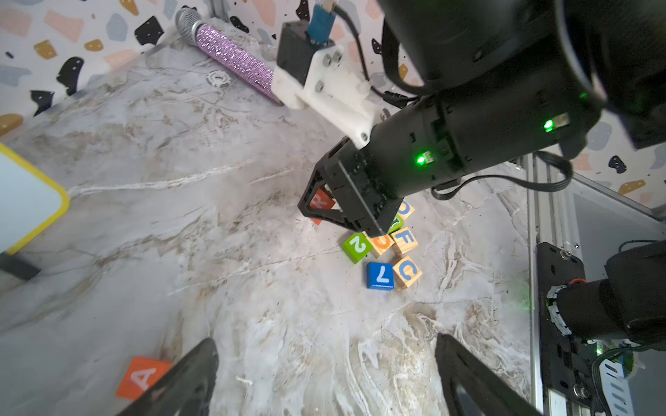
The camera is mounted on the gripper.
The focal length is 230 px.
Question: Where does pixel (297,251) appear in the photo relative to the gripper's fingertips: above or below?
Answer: In the photo, pixel (297,251) is above the gripper's fingertips.

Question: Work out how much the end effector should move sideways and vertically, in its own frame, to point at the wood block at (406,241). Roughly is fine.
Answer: Shift 11cm right and 9cm down.

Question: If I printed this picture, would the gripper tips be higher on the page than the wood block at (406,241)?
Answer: No.

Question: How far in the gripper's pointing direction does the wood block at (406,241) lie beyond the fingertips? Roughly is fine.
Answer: About 21cm, forward only.

